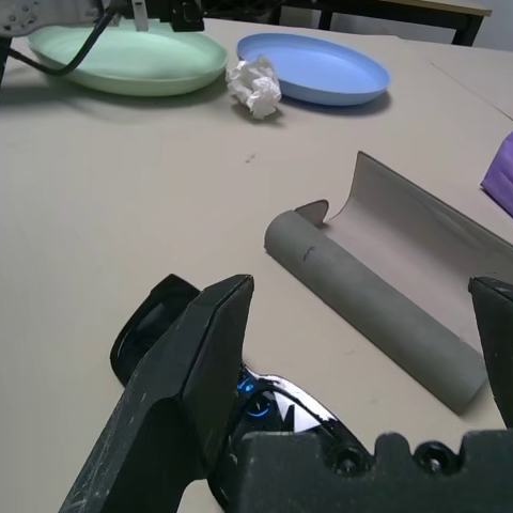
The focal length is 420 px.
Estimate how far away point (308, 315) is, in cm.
24.0
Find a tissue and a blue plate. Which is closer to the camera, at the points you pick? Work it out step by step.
Tissue: pixel (252, 80), depth ≈ 40.4 cm
Blue plate: pixel (321, 72), depth ≈ 53.3 cm
Depths: 40.4 < 53.3
Closer to the camera: tissue
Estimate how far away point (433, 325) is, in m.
0.220
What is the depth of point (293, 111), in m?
0.441
